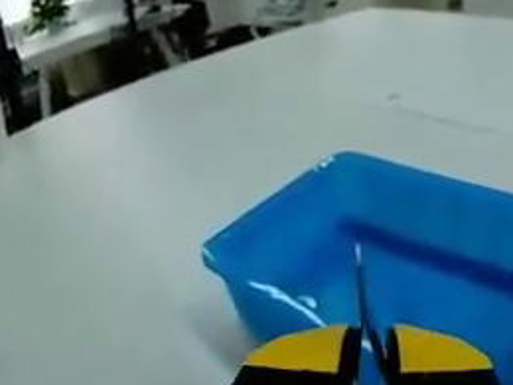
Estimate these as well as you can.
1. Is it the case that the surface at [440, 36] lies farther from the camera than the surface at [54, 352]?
Yes
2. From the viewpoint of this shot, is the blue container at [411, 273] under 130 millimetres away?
No
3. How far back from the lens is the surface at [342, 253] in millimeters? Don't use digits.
Two hundred fifty-nine millimetres
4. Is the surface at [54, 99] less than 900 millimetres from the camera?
No
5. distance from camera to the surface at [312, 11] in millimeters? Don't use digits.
Two thousand one hundred seventy millimetres
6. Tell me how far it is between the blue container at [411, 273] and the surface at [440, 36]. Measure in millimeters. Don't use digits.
Six hundred thirteen millimetres
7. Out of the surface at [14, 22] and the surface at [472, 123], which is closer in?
The surface at [472, 123]
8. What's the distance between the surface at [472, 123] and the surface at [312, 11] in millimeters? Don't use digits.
Two thousand thirty-six millimetres
